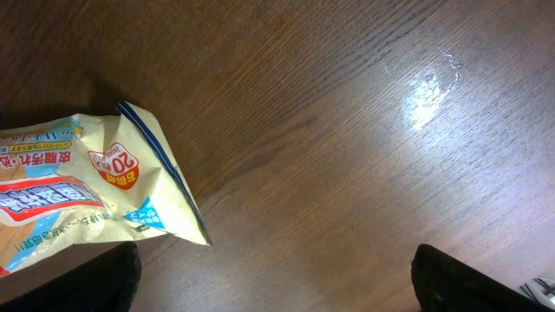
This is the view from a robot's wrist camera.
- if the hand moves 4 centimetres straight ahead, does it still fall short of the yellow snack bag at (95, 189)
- yes
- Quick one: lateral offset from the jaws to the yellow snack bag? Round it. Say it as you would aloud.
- twelve centimetres left
